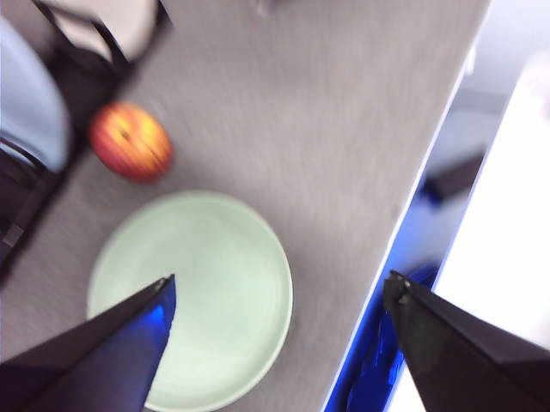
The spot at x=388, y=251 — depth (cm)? About 38.8 cm
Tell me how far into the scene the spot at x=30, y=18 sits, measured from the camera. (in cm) About 52.4 cm
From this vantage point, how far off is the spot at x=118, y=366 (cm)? About 9.3 cm
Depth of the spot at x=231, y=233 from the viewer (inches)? About 16.0 in
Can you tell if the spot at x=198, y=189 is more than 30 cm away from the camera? Yep
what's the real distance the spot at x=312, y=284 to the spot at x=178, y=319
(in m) About 0.138 m
